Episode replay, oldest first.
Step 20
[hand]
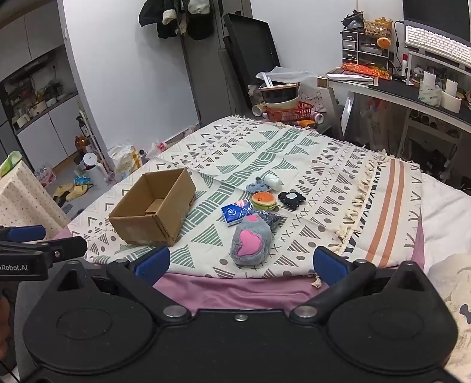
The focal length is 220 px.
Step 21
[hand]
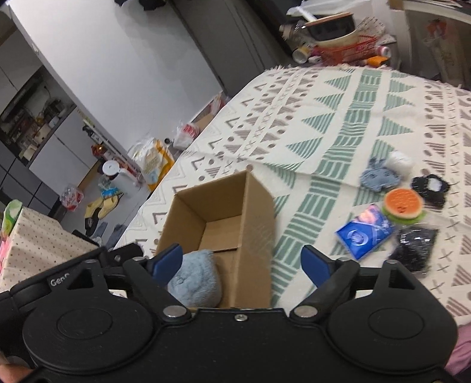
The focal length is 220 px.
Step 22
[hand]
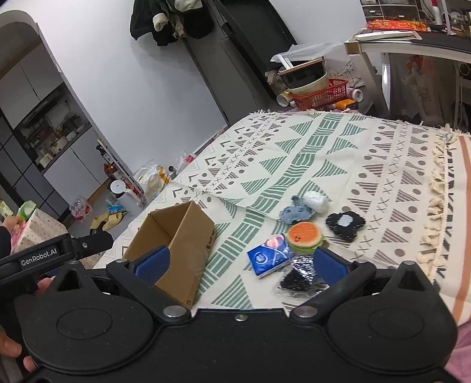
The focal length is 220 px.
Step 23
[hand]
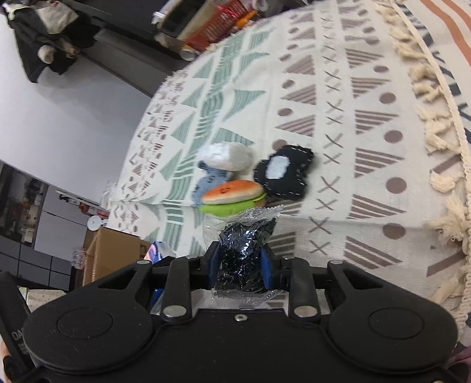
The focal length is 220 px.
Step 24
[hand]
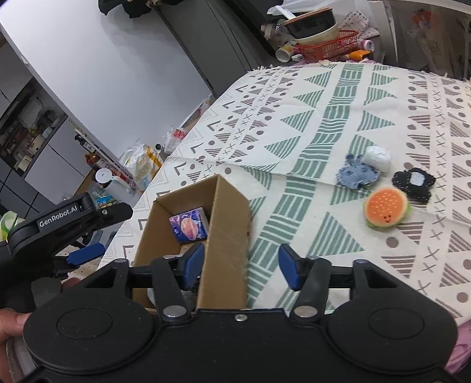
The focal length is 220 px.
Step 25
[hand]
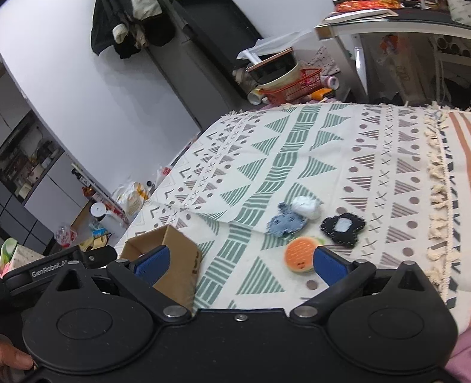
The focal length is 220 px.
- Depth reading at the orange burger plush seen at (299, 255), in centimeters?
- Maybe 28.1 centimeters.
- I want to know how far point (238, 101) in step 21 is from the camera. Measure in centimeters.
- The camera is 64.1 centimeters from point (238, 101) in step 21.
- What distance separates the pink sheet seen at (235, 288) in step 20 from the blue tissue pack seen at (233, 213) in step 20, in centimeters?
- Straight line: 17.8 centimeters.
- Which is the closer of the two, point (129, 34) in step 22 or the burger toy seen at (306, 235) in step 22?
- It looks like the burger toy seen at (306, 235) in step 22 is nearer.
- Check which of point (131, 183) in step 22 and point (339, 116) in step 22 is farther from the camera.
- Point (131, 183) in step 22 sits farther back.
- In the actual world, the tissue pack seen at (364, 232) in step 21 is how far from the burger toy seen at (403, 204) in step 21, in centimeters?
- Estimated: 6.5 centimeters.
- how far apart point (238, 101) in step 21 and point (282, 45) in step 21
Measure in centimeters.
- It comes to 34.7 centimeters.
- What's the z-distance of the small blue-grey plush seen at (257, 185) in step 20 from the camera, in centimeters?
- Approximately 57.5 centimeters.
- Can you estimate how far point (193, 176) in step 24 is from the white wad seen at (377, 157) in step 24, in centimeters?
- Around 38.7 centimeters.
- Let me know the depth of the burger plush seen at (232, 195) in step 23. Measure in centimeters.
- Its depth is about 19.7 centimeters.
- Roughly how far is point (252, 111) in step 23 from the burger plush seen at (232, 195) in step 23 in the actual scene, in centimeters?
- About 14.0 centimeters.
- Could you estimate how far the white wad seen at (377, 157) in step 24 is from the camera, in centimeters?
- About 26.0 centimeters.
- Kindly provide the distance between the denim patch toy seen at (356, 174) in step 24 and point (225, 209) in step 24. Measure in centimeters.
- It comes to 18.9 centimeters.
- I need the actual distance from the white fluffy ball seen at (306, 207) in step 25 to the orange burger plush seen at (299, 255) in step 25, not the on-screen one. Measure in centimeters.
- ~7.6 centimeters
